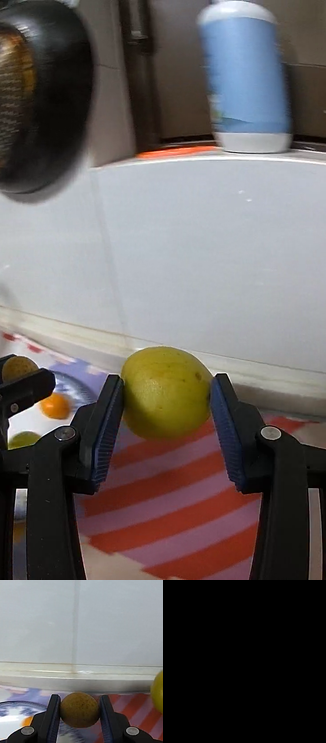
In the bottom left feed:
Is it the case that the small brown speckled fruit at [80, 710] is closer to the camera than the spot at pixel [37, 679]?

yes

depth from camera for the white tiled wall at [109, 613]
Answer in a sentence.

Relative to the camera, the white tiled wall at [109, 613] sits at a depth of 228 millimeters.

What's the camera depth reading for the spot at pixel [100, 588]? Answer in a sentence.

Relative to the camera, the spot at pixel [100, 588] sits at a depth of 205 millimeters.

Find the depth of the spot at pixel [37, 611]. Answer in a sentence.

The spot at pixel [37, 611] lies at roughly 223 millimeters from the camera.

Between the spot at pixel [135, 684] and the spot at pixel [37, 581], what's closest to the camera? Answer in a sentence.

Looking at the spot at pixel [135, 684] and the spot at pixel [37, 581], what sits nearer the lens is the spot at pixel [37, 581].

